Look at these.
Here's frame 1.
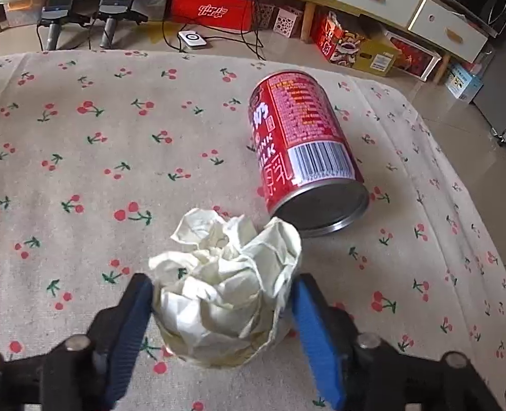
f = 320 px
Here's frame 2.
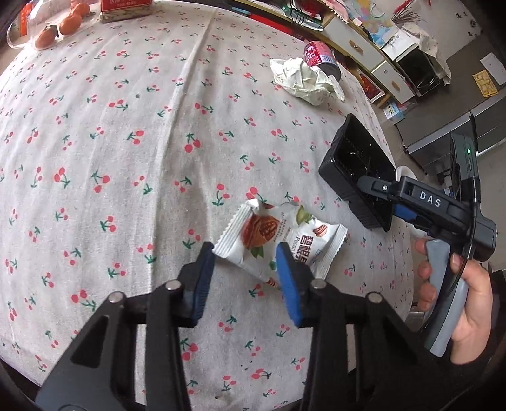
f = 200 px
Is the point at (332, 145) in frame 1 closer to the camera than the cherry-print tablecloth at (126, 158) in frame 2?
no
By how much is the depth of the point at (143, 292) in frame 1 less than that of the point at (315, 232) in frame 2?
49 mm
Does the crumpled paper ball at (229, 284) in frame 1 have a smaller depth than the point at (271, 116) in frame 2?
yes
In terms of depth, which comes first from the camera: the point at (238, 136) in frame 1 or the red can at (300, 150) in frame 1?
the red can at (300, 150) in frame 1
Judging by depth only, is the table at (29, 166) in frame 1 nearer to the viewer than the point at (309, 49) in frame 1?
yes
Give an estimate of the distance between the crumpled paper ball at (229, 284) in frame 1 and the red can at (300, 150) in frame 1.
71 mm
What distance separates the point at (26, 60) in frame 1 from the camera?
183 mm
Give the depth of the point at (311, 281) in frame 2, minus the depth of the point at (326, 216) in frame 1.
-75 mm
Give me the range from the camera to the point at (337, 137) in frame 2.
190 mm
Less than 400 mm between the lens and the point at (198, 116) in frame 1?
yes
